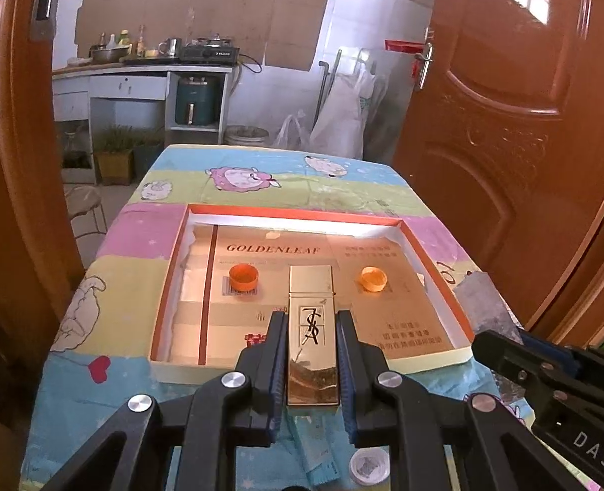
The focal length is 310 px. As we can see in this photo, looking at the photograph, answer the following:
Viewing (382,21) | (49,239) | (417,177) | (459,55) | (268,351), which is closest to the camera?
(268,351)

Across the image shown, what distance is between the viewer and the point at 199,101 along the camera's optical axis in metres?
1.548

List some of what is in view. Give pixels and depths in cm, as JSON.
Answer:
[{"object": "gold tube", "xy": [311, 342], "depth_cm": 10.5}, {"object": "orange caps", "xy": [244, 276], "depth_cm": 30.9}]

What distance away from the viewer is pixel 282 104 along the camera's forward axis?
6.411 feet

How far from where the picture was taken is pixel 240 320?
0.278 m

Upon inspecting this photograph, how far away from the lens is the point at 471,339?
0.271m

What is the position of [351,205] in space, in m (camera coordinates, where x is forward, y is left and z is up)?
(0.516, -0.084, 0.068)

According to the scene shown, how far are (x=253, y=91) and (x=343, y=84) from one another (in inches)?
27.00

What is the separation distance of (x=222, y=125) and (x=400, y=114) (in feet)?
3.311

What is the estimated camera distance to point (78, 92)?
49.54 inches

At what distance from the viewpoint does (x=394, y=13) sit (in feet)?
5.489

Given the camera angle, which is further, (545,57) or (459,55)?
(459,55)

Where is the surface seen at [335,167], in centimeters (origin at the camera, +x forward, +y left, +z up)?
(64.8, -7.2, 16.8)

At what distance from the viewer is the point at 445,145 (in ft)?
2.799

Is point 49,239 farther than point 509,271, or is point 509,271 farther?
point 509,271

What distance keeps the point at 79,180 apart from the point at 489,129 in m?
2.157

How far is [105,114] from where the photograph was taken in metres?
1.524

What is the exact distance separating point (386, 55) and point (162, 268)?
2.105 m
